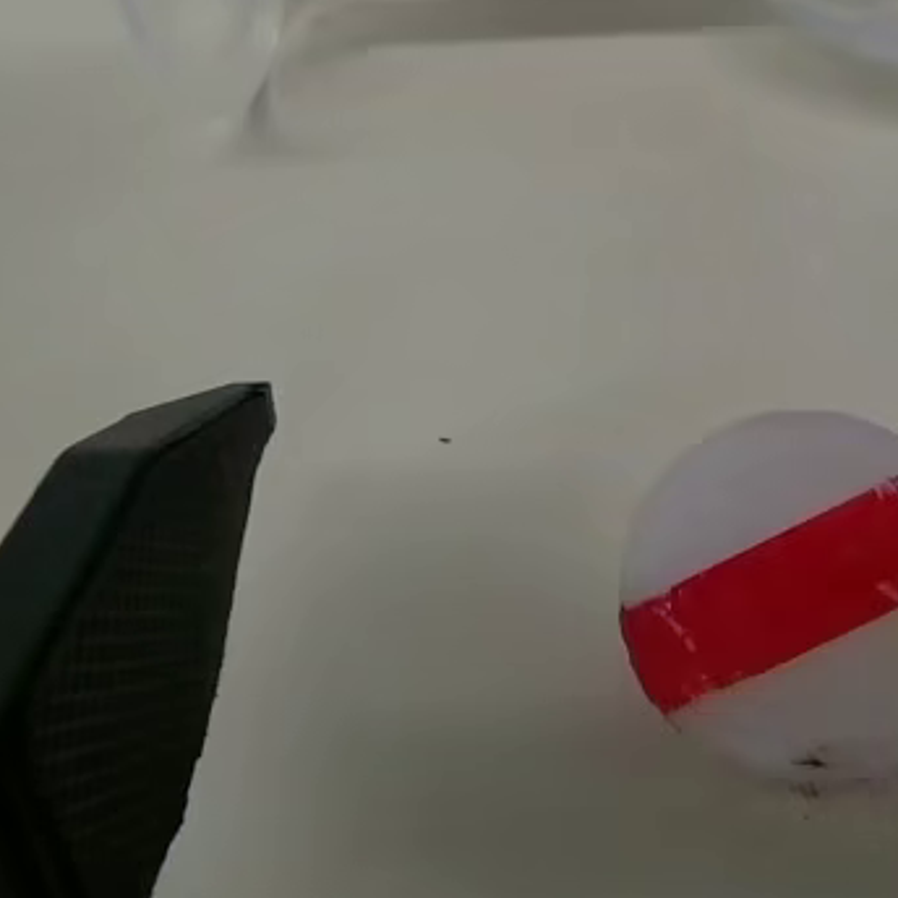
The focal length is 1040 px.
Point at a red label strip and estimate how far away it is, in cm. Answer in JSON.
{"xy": [862, 559], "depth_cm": 10.0}
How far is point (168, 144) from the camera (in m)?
0.179
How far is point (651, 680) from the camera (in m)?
0.099
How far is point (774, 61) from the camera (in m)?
0.166
